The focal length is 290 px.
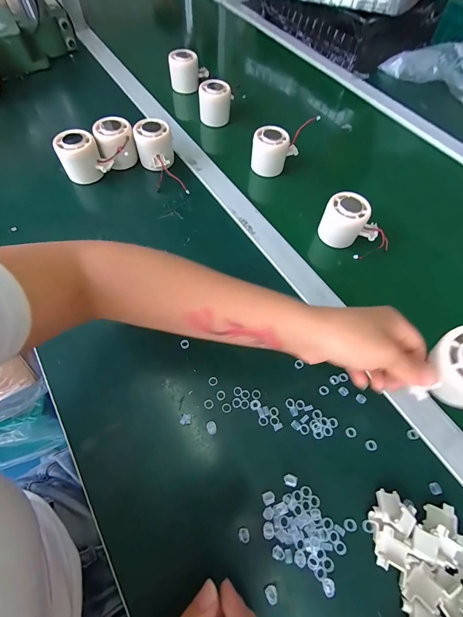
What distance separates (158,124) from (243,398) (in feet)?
1.345

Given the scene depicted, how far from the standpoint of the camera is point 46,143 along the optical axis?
2.042ft

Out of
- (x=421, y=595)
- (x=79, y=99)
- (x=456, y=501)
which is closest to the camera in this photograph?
(x=421, y=595)

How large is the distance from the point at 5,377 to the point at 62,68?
65.3 cm

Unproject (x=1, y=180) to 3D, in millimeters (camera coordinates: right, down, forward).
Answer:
(-481, -268, 612)

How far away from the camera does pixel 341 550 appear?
0.252 meters

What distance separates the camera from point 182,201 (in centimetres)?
44.6

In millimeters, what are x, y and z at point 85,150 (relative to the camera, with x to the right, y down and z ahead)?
(-207, -224, 414)

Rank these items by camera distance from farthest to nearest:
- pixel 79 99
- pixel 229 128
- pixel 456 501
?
1. pixel 79 99
2. pixel 229 128
3. pixel 456 501

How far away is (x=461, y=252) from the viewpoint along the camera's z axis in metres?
0.598

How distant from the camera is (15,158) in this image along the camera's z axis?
0.600 metres

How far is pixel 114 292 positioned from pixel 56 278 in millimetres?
44

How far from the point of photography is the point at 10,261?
21.3 centimetres

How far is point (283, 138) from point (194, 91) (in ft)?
0.949

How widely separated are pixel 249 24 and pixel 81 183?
786mm

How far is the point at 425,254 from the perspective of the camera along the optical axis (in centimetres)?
64.6

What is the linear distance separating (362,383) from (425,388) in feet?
0.182

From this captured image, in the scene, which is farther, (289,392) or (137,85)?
(137,85)

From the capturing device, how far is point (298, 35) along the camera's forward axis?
751 millimetres

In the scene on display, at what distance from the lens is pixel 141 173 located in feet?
1.567

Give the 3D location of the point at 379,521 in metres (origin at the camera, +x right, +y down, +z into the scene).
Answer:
(0.130, 0.188, 0.258)

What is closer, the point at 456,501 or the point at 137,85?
the point at 456,501

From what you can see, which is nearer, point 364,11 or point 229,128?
point 229,128
